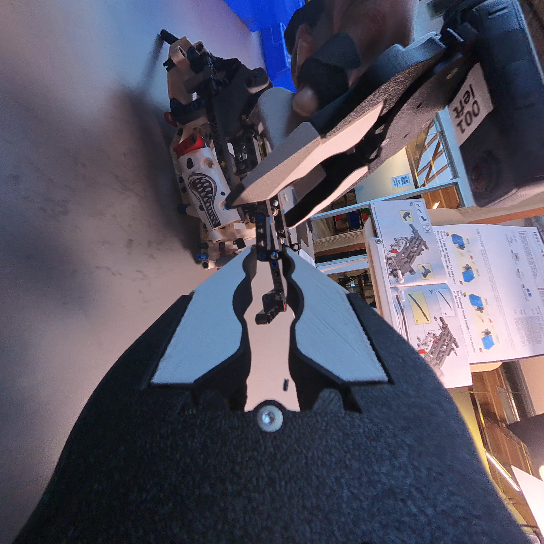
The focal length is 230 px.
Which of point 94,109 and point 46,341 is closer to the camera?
point 46,341

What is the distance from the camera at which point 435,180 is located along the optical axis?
155.78 inches

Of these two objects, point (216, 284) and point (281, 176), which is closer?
point (216, 284)

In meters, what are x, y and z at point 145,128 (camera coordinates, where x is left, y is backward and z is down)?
(0.091, -0.163, -0.103)

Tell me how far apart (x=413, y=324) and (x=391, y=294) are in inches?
2.73

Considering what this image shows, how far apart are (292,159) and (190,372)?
118 mm

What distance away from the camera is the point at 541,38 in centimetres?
275.5

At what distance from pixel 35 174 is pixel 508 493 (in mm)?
6699

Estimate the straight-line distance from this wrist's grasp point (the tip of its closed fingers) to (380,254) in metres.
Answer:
0.378

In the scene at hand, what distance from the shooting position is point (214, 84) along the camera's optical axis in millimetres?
156

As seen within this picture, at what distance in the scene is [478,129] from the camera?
0.451ft

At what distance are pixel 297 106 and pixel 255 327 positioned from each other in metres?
0.211

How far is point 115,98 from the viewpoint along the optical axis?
0.145 meters

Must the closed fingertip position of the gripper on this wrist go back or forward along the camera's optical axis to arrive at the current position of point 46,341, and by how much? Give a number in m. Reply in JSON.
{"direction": "back", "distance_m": 0.058}

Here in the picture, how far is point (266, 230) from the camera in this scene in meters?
0.148

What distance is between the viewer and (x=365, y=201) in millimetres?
4144

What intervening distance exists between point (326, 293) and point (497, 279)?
0.594 meters

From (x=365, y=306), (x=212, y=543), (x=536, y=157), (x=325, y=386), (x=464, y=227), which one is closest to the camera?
(x=212, y=543)

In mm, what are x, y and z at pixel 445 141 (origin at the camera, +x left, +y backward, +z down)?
(-2853, -3752, -2150)

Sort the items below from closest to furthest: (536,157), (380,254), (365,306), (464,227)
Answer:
(365,306) < (536,157) < (380,254) < (464,227)

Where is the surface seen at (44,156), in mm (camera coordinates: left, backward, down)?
(105, -105, -53)

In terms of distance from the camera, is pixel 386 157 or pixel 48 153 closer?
pixel 48 153

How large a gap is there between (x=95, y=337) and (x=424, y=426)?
13.6cm

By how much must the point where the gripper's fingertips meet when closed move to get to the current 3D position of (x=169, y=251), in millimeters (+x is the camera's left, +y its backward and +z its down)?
(74, -12, 0)

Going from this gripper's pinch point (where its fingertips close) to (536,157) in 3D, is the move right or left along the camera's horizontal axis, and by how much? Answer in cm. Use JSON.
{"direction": "right", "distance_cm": 13.6}

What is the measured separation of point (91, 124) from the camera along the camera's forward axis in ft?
0.420

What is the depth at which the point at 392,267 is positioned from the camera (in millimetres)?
468
